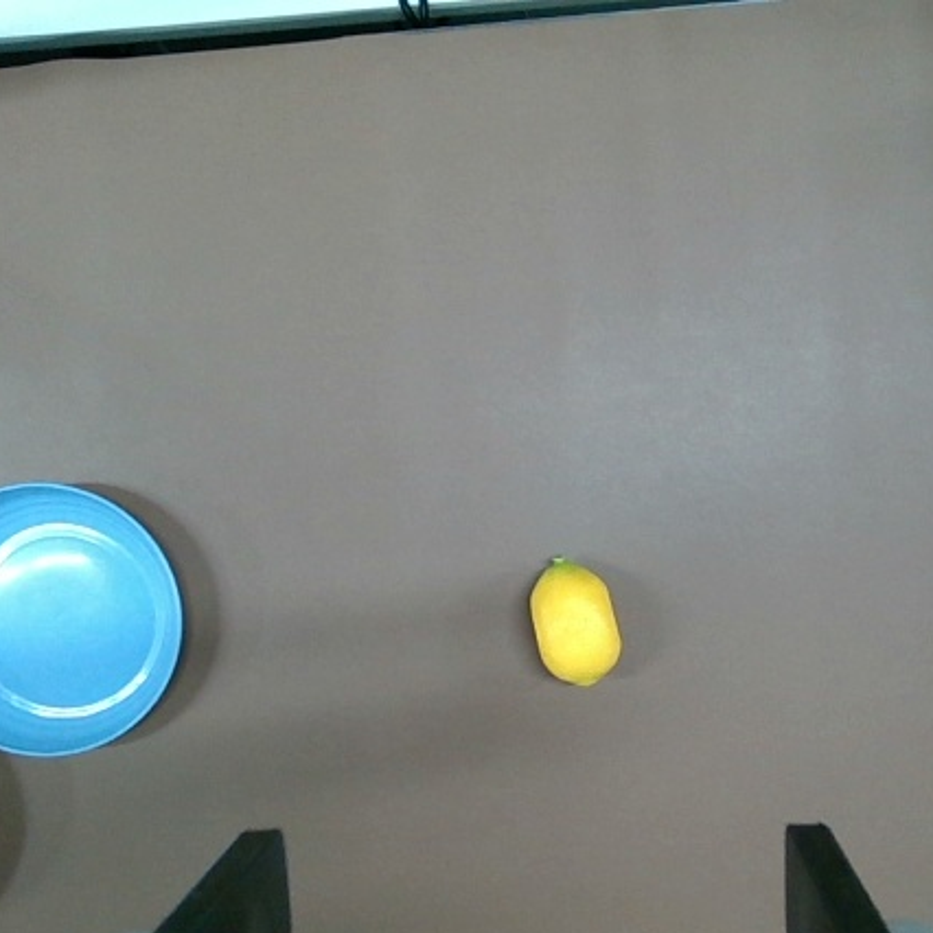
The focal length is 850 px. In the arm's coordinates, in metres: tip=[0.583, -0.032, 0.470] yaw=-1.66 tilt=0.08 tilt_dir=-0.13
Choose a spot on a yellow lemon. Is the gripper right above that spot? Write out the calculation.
Yellow lemon: pixel (572, 607)
Spot straight below the gripper: (571, 594)
Gap right in the image ≈ 0.001 m
Gap up in the image ≈ -0.009 m
Image right, in the arm's axes = (cos(yaw), sin(yaw)) = (cos(-1.66), sin(-1.66)) = (-0.089, -0.996)
Image up, in the arm's axes = (-sin(yaw), cos(yaw)) = (0.996, -0.089)
Move = gap right × image right + gap up × image up = 0.001 × (-0.089, -0.996) + (-0.009) × (0.996, -0.089) = (-0.009, 0.000) m
Target = tip + move = (0.583, -0.032) + (-0.009, 0.000) = (0.574, -0.032) m
Length of the move = √((-0.009)² + 0.000²) = 0.009 m
Lined up (within 0.02 m)? 0.009 < 0.02, so yes
